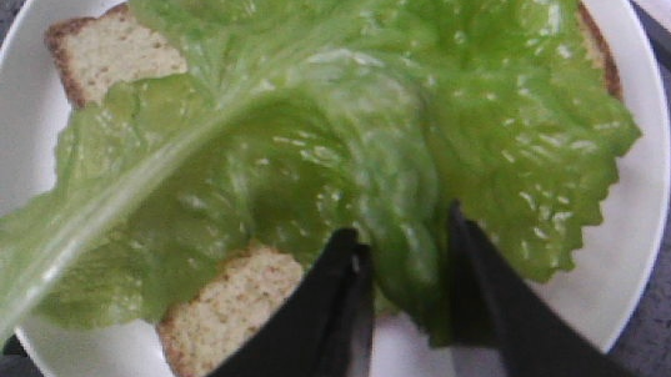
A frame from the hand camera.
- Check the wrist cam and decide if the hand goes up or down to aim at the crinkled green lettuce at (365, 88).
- Up.
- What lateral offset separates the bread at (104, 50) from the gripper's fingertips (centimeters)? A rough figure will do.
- Left: 8 cm.
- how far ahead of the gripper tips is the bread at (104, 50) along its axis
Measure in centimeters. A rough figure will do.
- Approximately 7 cm.
